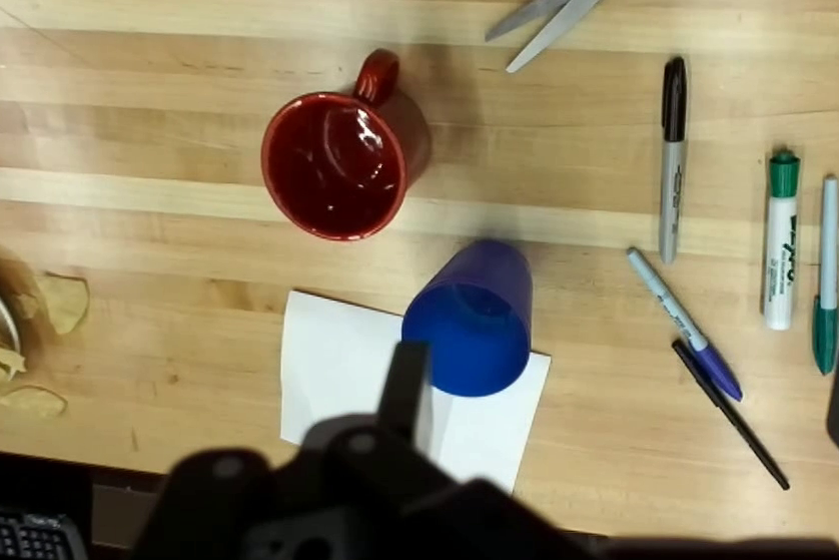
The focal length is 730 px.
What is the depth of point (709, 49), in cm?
45.2
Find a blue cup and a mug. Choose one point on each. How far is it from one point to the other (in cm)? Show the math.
Blue cup: pixel (467, 316), depth ≈ 48.5 cm
Mug: pixel (346, 140), depth ≈ 49.8 cm
Gap across the image ≈ 14.4 cm
Depth gap = 49.8 - 48.5 = 1.3 cm
Straight-line distance = √(gap across the image² + depth gap²) = √(14.4² + 1.3²) = 14.5 cm
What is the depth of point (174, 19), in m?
0.499
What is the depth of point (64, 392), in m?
0.656
